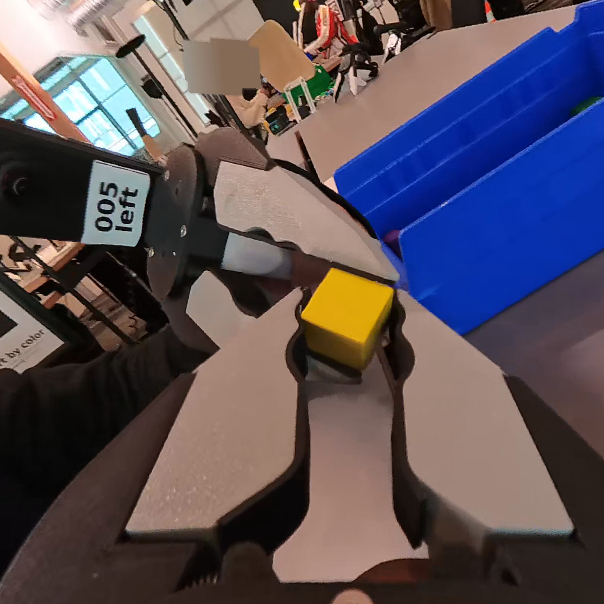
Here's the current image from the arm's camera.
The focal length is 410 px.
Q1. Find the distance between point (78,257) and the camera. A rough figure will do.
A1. roughly 228 centimetres

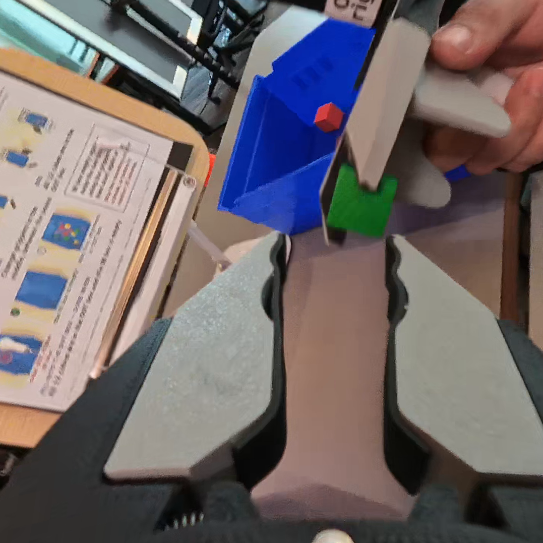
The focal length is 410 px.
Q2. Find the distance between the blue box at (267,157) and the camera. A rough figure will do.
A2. roughly 53 centimetres

